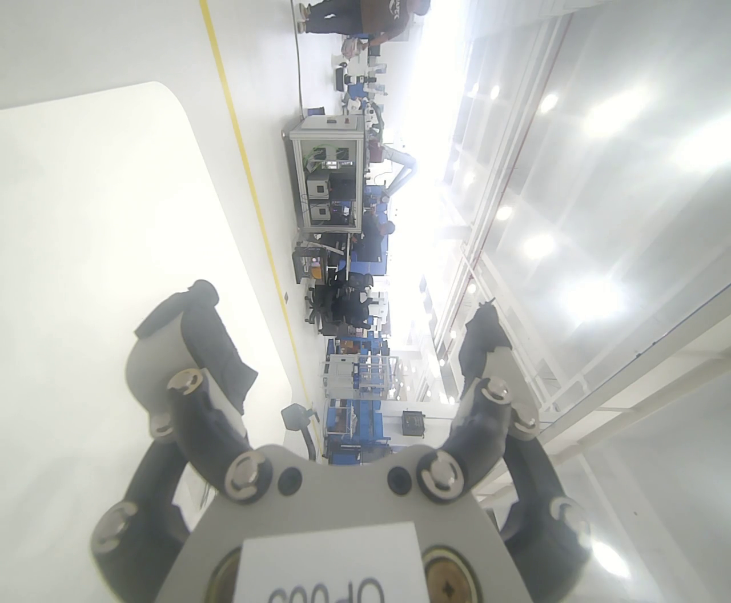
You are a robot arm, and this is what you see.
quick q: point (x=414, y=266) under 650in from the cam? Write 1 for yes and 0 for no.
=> 1
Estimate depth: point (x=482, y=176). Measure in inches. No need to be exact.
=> 241
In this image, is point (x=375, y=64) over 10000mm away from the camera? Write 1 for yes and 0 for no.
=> 0
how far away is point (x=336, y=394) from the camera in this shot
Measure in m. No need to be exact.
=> 5.58
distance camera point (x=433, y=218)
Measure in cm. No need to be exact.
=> 679
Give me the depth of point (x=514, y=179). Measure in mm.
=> 5343
